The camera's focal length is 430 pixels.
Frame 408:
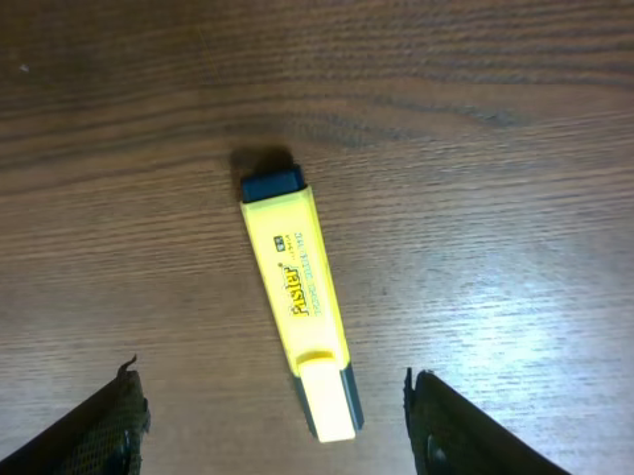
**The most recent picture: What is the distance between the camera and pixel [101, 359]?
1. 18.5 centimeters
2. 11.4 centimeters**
1

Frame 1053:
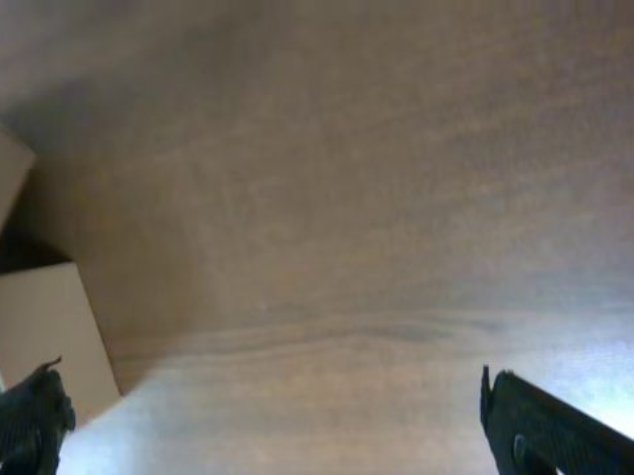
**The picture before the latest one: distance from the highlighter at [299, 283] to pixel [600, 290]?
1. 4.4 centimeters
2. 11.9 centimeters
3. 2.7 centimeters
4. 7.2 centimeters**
2

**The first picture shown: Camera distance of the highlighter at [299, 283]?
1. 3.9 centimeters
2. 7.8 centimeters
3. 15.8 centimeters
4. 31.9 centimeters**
3

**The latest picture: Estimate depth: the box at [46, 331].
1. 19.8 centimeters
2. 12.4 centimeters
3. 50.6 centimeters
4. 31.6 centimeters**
4

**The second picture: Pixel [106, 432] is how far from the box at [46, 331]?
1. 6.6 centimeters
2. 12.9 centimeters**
2

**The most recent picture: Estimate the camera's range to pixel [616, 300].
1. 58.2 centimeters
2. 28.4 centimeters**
2

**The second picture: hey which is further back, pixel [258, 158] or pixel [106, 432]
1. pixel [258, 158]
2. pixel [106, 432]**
2

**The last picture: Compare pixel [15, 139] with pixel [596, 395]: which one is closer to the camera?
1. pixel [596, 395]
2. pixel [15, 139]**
1

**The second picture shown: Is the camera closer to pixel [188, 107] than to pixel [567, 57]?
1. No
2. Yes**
1

